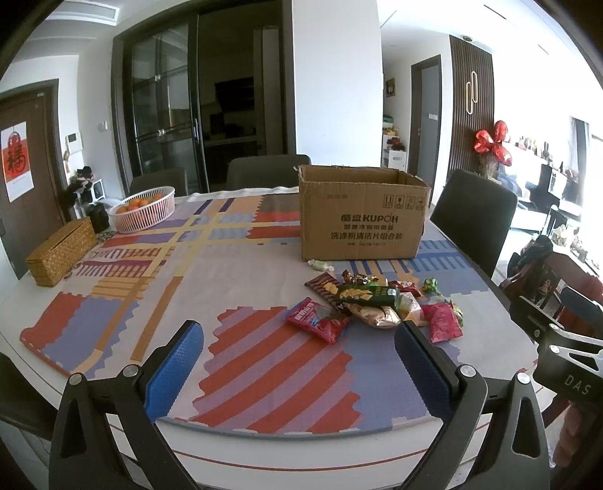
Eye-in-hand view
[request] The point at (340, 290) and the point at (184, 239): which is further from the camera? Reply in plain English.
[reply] Probably the point at (184, 239).
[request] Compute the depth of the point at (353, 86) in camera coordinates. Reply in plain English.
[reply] Maybe 47.0 inches.
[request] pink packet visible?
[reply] Yep.
